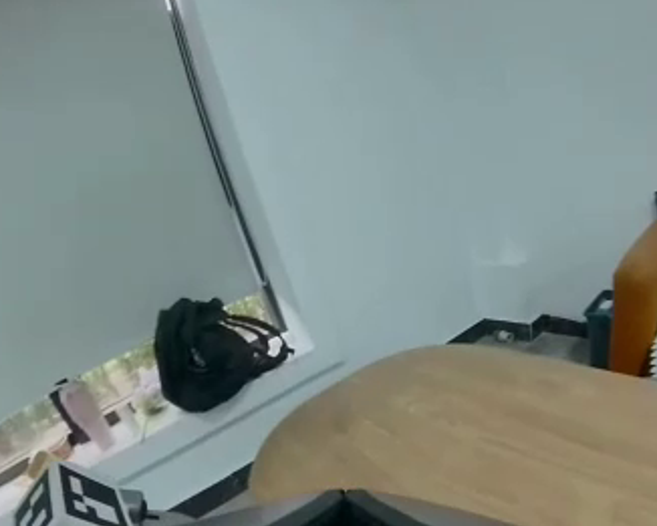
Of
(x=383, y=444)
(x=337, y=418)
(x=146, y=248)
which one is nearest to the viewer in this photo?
(x=383, y=444)

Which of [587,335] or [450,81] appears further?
[450,81]

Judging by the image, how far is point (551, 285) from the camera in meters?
1.209

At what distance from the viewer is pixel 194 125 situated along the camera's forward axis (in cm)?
116.2

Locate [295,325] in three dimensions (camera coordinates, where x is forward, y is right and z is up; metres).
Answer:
(1.149, -0.130, -0.236)

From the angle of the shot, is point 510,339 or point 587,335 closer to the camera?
point 587,335

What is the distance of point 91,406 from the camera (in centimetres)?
76.8

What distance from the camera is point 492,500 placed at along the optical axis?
221 mm

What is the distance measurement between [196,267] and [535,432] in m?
1.164

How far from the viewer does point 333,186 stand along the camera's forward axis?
3.710ft

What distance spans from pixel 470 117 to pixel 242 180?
104.5 cm

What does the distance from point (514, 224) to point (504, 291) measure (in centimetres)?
33.2

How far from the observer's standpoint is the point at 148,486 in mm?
758

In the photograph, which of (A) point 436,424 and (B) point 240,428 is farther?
(B) point 240,428

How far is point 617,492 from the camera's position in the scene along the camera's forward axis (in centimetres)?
16.2

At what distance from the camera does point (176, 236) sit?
111.7 cm

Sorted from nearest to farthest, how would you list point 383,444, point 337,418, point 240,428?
point 383,444, point 337,418, point 240,428

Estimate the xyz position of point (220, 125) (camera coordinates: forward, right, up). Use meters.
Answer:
(1.095, -0.388, 0.510)

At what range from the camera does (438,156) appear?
138.1 centimetres

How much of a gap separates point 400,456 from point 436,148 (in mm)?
1365

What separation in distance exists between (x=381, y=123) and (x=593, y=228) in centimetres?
95.0

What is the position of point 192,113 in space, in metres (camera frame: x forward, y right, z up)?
(1.159, -0.529, 0.605)

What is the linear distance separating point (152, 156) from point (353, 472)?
1.235 meters
